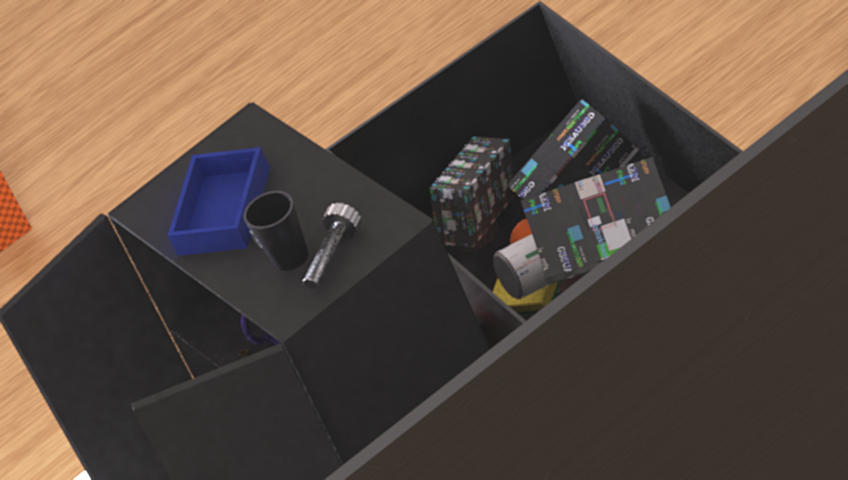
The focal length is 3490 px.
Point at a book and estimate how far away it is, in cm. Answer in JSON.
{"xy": [593, 217], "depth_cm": 487.6}
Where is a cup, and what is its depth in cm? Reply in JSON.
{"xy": [277, 229], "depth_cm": 450.2}
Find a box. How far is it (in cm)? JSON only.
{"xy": [574, 153], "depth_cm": 500.4}
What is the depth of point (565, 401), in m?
4.243
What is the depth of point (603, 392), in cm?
427.5
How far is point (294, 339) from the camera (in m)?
4.477
